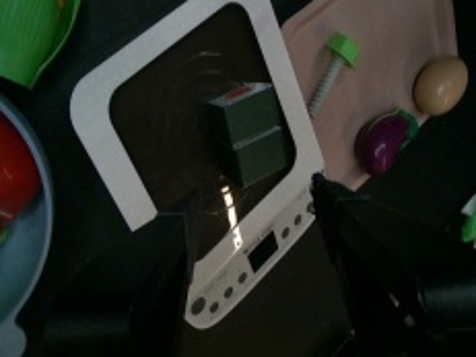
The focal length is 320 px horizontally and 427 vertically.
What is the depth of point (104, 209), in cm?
24.6
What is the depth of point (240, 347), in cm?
30.8
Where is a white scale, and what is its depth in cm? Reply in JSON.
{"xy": [178, 108], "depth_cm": 23.0}
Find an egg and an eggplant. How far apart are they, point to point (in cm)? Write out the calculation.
Egg: at (442, 81), depth: about 32.9 cm
Eggplant: at (386, 141), depth: about 30.5 cm
Gap in the image plane: about 8.2 cm
Depth gap = 32.9 - 30.5 = 2.4 cm
Total distance = sqrt(gap in the image plane^2 + depth gap^2) = sqrt(8.2^2 + 2.4^2) = 8.5 cm
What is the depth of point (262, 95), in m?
0.217
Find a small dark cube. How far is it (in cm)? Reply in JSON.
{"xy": [250, 128], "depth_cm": 21.6}
